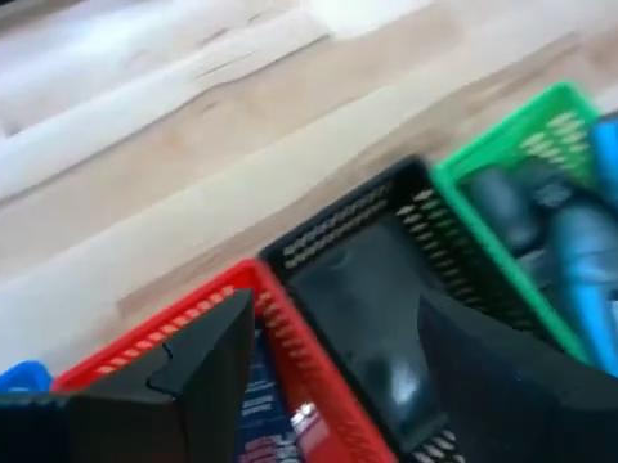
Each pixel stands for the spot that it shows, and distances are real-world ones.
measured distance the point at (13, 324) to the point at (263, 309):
184 mm
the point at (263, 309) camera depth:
267 mm
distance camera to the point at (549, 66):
424 mm
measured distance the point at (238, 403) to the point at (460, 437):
47 mm
